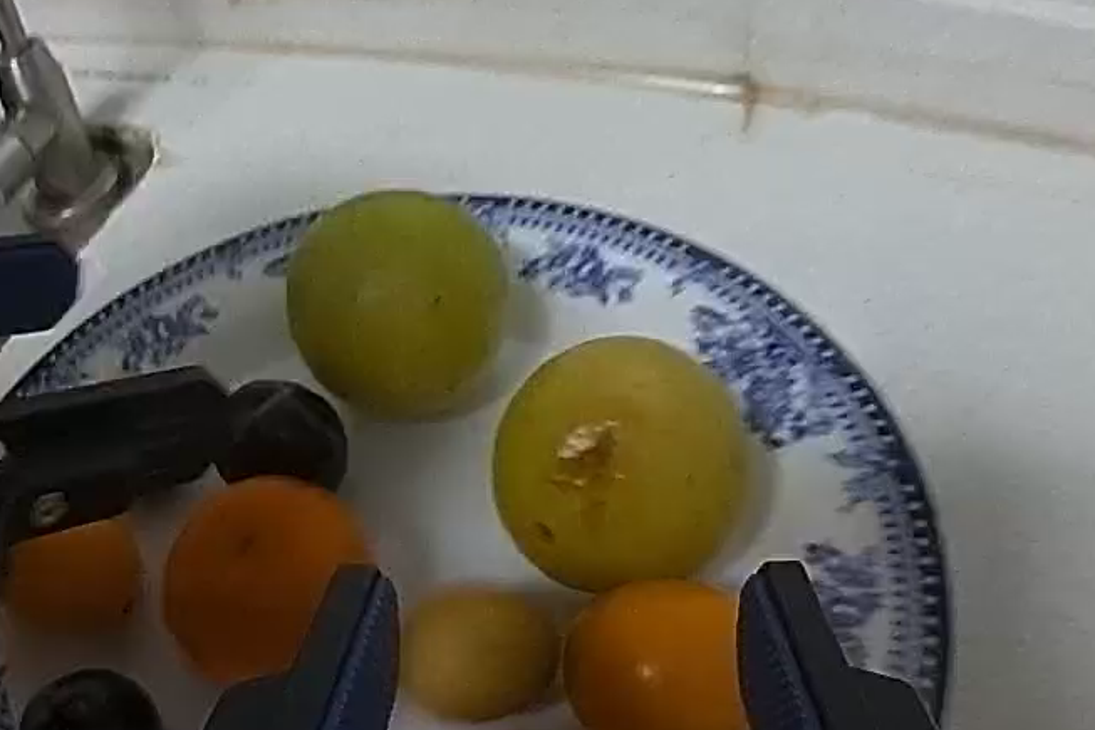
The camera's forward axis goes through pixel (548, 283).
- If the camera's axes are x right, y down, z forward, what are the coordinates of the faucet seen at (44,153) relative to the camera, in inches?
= (-6.7, -2.1, 12.0)
